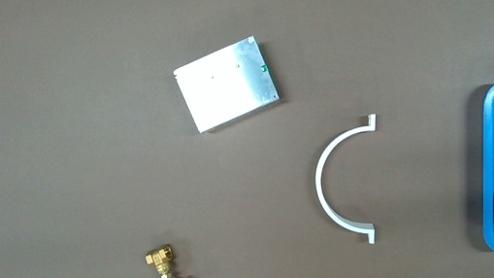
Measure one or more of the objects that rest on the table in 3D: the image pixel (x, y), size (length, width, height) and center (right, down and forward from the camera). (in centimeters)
1. white curved handle: [368, 228]; [19.4, 9.0, 2.7]; [15.2, 6.1, 56.8] cm

